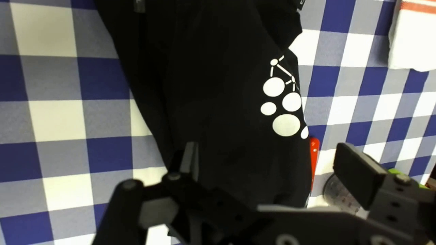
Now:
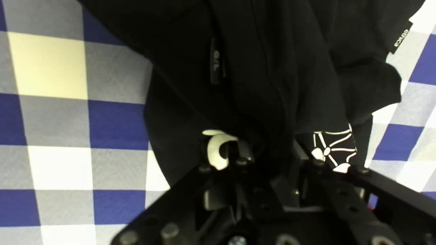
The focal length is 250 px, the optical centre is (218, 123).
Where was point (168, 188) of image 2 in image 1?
[150, 133]
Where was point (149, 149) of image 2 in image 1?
[131, 98]
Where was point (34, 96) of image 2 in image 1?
[32, 56]
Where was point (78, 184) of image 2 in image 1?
[73, 134]
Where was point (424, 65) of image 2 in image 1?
[329, 17]
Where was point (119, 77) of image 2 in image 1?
[101, 37]
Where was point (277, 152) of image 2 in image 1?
moved
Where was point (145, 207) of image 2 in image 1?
[132, 153]
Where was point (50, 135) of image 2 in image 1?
[48, 90]
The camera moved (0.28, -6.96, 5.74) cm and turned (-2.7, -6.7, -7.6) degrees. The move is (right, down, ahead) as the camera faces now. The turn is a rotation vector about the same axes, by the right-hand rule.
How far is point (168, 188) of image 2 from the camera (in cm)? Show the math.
In image 1: (150, 133)
Lens distortion: small
With the camera's turn undone = (150, 133) rotated by (2.7, 6.7, 7.6) degrees = (181, 114)
Parallax in y = 114 − 188 = -74 px
Pixels from centre = 114 − 123 = -9 px
Depth = (focal length × move down − pixels from centre × move ahead) ÷ parallax = (250 × (-6.96) − (-9) × 5.74) ÷ (-74) = (-1740 − (-51.66)) ÷ (-74) = -1688.34 ÷ (-74) = 22.8 cm
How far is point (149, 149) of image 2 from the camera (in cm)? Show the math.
In image 1: (131, 98)
Lens distortion: small
With the camera's turn undone = (131, 98) rotated by (2.7, 6.7, 7.6) degrees = (167, 78)
Parallax in y = 78 − 149 = -71 px
Pixels from centre = 78 − 123 = -45 px
Depth = (focal length × move down − pixels from centre × move ahead) ÷ parallax = (250 × (-6.96) − (-45) × 5.74) ÷ (-71) = (-1740 − (-258.3)) ÷ (-71) = -1481.7 ÷ (-71) = 20.9 cm
